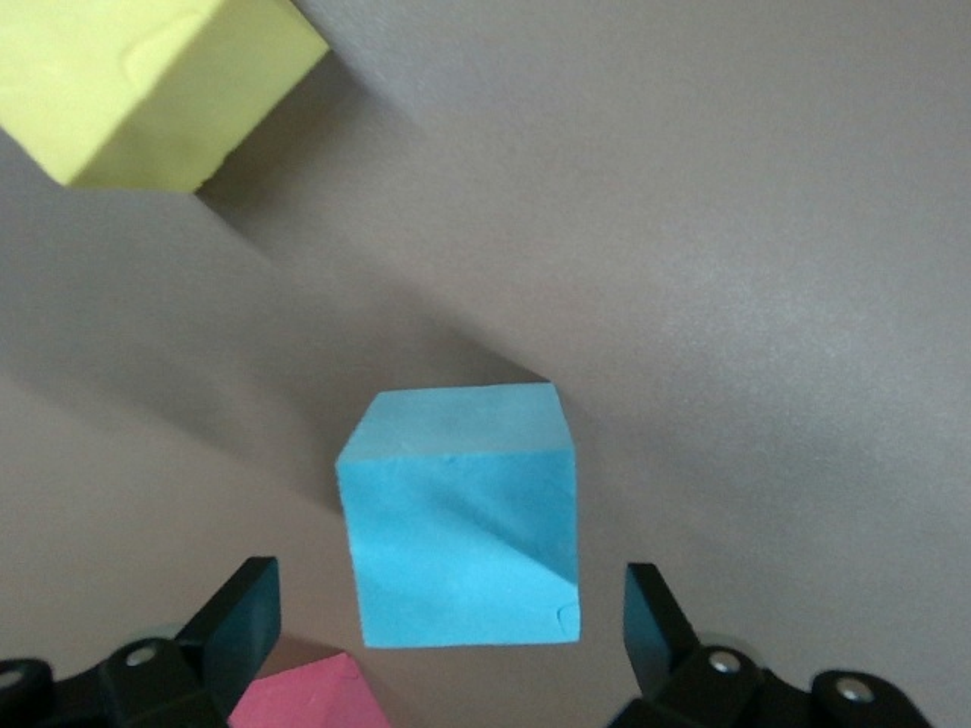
Prompt: Jaw opening for the blue block at pixel 457,478 (centimeters)?
Response: 6.0 cm.

Prompt: What is the depth value of the blue block at pixel 457,478 (centimeters)?
Response: 15.0 cm.

Prompt: Give me the range from the camera to the yellow cube at pixel 126,91. Use centimeters.
Response: 12.6 cm.

